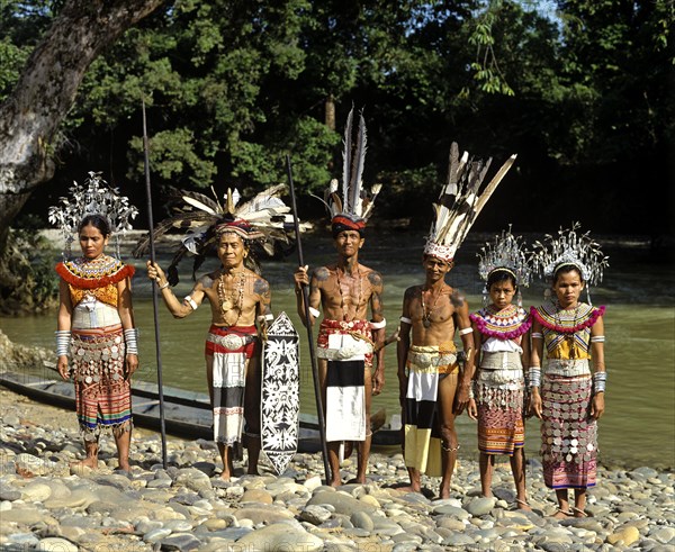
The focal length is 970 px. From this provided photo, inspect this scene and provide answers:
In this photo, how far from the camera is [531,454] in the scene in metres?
9.77

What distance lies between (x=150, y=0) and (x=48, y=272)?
9.84 m

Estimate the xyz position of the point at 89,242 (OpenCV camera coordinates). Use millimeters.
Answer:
(-1631, -222, 6398)

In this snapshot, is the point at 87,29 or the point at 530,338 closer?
the point at 530,338

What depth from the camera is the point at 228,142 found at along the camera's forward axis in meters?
29.6

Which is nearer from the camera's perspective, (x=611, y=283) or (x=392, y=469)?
(x=392, y=469)

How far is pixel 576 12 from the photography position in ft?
91.0

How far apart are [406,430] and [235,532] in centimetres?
195

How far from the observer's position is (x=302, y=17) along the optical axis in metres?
27.5

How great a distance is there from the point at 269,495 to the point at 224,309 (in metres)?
1.32

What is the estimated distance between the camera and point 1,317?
1784 cm

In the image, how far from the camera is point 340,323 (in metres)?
6.48

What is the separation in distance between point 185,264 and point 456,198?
79.4 ft

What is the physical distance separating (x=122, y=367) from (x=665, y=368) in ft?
33.1

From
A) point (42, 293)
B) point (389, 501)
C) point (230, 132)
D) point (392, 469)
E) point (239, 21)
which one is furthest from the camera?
point (230, 132)

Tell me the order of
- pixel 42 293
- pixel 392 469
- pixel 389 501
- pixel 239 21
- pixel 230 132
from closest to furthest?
pixel 389 501 < pixel 392 469 < pixel 239 21 < pixel 42 293 < pixel 230 132

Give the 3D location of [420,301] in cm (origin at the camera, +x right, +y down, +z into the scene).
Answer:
(54, 17, 638)

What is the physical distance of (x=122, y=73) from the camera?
26.9 metres

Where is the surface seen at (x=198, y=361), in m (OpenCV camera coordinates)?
(-2.08, 1.28, 14.59)

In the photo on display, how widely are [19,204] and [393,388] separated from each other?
532 cm

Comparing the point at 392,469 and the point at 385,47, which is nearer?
the point at 392,469

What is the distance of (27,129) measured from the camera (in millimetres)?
9641

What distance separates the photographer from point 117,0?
9555 mm
